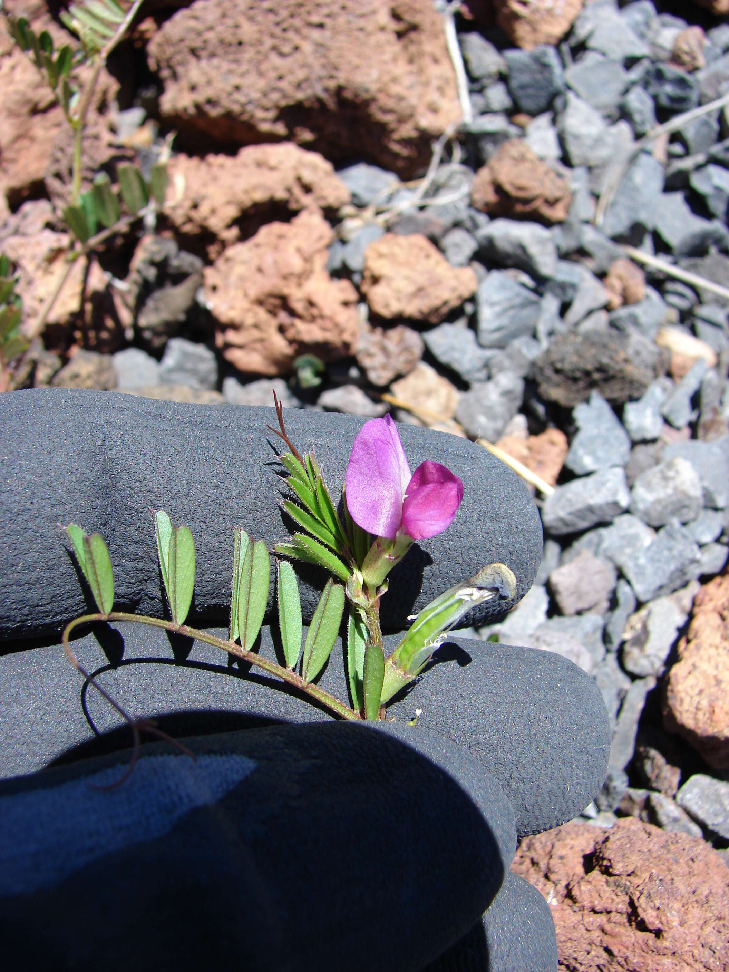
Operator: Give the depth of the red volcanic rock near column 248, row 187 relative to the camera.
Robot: approximately 0.150m
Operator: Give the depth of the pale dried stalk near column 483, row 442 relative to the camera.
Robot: approximately 0.149m
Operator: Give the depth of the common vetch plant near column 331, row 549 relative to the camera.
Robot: approximately 0.094m
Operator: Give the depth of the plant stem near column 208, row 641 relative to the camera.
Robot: approximately 0.088m
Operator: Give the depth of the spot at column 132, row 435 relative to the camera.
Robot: approximately 0.094m
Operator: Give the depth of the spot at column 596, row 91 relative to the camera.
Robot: approximately 0.171m
